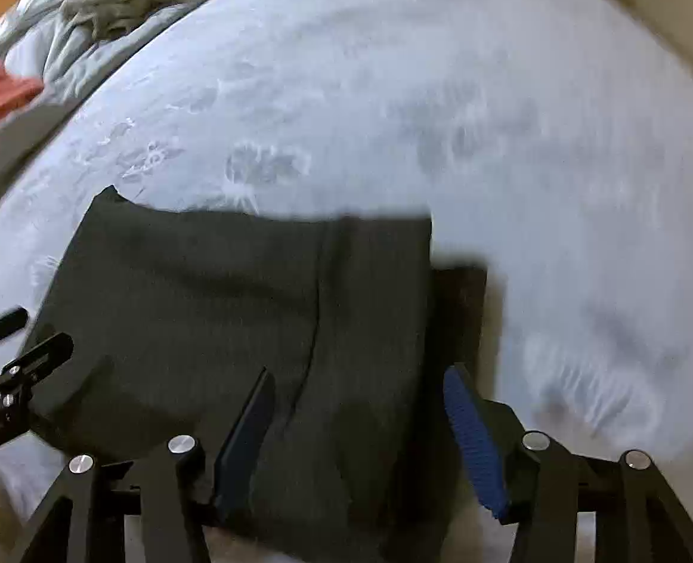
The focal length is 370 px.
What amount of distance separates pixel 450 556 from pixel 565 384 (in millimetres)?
102

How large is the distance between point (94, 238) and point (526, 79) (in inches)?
16.61

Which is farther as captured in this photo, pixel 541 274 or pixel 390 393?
pixel 541 274

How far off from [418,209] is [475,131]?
102mm

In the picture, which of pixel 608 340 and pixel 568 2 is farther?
pixel 568 2

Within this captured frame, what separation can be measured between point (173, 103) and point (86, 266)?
0.329 metres

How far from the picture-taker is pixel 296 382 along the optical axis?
0.142 m

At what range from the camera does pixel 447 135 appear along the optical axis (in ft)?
0.905

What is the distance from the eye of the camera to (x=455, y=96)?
30.7 centimetres

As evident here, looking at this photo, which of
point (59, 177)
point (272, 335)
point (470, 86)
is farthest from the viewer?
point (59, 177)

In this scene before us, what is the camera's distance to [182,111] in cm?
40.1

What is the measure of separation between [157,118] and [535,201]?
0.456 m

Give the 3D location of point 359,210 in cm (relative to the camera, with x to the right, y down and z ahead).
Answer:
(0.9, -4.8, 24.7)

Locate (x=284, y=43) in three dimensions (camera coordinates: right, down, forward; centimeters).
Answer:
(-9.8, -36.1, 47.0)

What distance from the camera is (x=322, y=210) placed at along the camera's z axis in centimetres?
25.4

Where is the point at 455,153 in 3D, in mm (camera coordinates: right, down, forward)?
(83, -98, 262)

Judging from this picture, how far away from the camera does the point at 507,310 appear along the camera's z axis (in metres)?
0.187

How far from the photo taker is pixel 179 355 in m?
0.159

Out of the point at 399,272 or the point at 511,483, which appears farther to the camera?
the point at 399,272

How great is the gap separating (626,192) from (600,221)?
47mm

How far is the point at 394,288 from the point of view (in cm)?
14.9

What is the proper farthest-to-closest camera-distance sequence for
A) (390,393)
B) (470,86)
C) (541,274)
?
(470,86) > (541,274) > (390,393)

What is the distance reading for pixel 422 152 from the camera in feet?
0.877
